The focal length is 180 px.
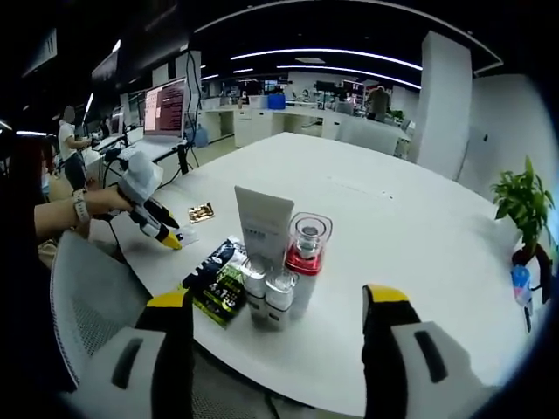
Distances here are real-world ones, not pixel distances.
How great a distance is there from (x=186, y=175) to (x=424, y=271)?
2.562ft

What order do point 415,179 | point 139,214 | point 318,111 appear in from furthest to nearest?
point 318,111 > point 415,179 > point 139,214

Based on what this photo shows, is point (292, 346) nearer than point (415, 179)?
Yes

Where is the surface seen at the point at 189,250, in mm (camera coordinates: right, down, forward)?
(-180, 86, 336)

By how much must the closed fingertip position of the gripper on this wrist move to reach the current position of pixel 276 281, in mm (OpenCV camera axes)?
(-13, 14, 37)

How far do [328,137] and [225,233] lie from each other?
2204 mm

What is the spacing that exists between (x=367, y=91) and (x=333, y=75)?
1.59 m

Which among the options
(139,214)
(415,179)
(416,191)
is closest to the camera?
(139,214)

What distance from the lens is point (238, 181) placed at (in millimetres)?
578

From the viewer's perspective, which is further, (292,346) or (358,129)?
(358,129)

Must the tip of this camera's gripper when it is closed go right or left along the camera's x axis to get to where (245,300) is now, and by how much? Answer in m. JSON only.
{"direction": "left", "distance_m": 0.060}

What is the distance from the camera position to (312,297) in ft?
0.87

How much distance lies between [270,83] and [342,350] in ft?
20.43

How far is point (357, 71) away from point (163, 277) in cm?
606.8

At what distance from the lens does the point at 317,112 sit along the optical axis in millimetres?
2548

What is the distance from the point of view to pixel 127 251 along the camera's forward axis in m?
0.31

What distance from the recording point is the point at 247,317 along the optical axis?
234 mm

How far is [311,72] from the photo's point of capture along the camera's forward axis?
456.6 centimetres

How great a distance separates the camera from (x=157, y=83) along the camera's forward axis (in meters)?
3.08

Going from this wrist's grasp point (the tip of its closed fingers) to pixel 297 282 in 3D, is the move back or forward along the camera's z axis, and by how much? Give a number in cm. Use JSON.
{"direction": "forward", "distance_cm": 3.7}

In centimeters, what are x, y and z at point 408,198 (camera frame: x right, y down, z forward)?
(45.3, -3.4, 52.1)

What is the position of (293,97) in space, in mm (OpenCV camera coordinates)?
(497, -3450, 4936)

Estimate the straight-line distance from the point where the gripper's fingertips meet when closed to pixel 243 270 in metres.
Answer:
0.07

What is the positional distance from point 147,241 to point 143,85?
5.50 meters

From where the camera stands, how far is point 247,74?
482.3cm

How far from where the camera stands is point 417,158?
1.90 m

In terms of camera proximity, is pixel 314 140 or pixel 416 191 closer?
pixel 416 191
